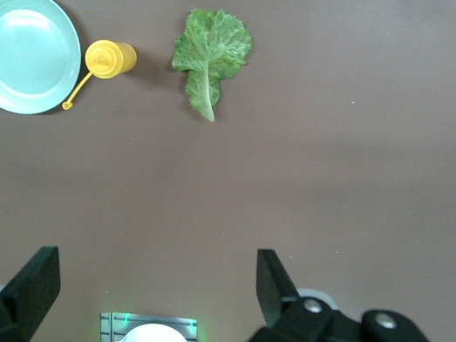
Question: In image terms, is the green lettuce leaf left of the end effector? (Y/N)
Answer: N

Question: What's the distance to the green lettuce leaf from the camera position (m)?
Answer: ~0.530 meters

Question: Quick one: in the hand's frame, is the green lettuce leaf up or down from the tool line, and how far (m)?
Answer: 0.155 meters up

